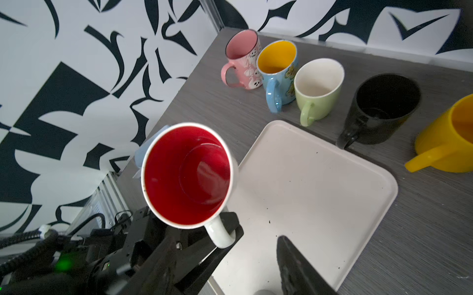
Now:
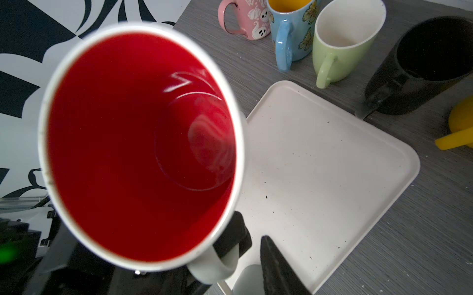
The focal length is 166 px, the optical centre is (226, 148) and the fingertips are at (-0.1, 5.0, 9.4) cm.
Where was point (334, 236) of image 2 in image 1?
[333, 256]
